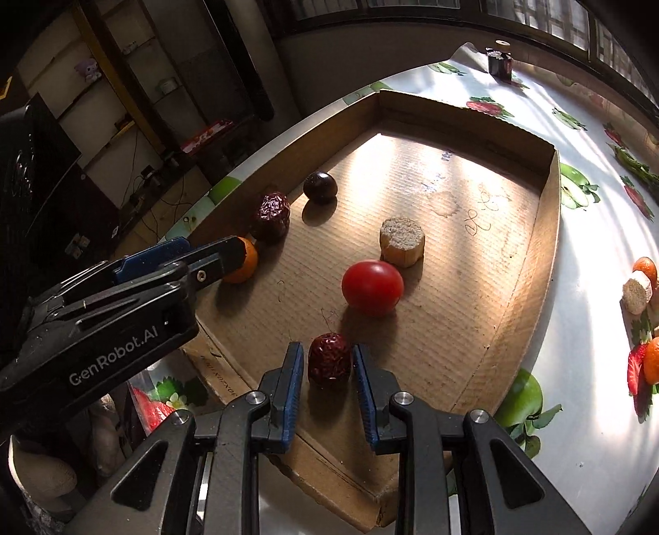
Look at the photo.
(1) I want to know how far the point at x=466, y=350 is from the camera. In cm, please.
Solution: approximately 11.9 centimeters
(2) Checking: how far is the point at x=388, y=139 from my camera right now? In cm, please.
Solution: approximately 22.1 centimeters
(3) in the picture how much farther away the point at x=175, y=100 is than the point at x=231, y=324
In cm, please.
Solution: approximately 97.4 centimeters
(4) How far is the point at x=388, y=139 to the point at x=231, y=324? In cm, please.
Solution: approximately 22.4 centimeters
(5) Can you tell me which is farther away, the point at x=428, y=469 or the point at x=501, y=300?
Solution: the point at x=501, y=300
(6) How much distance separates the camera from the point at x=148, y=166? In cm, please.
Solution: approximately 126.0 centimeters
